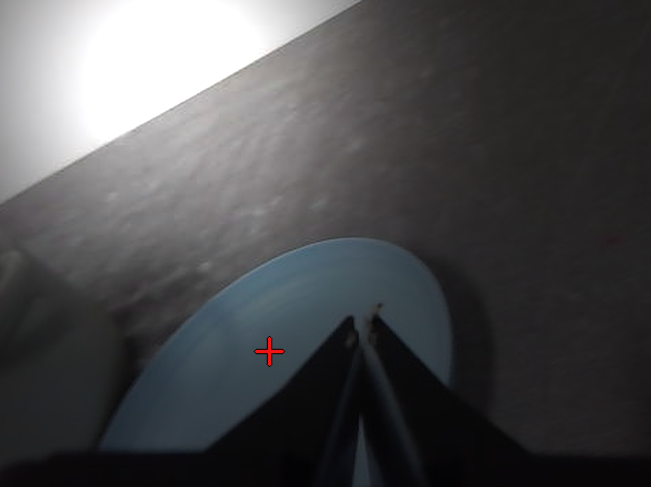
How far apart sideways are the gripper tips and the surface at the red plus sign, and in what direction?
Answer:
2.0 inches to the left, approximately.
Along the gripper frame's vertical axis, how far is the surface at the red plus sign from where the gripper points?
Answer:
Jog 4.9 inches down.
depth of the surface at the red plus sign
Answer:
Roughly 13.5 inches from the viewpoint.
